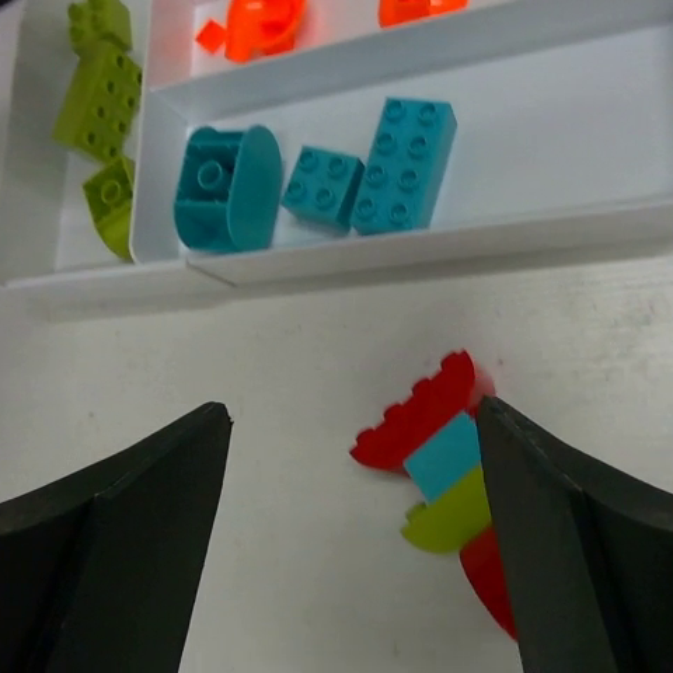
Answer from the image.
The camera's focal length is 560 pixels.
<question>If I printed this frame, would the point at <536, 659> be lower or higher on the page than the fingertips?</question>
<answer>lower</answer>
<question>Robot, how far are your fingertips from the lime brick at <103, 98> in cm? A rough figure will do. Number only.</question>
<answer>27</answer>
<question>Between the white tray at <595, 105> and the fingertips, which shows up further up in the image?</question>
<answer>the white tray at <595, 105></answer>
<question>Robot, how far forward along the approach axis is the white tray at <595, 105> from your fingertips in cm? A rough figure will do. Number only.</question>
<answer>16</answer>
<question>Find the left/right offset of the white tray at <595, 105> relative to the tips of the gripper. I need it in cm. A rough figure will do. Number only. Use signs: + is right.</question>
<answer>+11</answer>
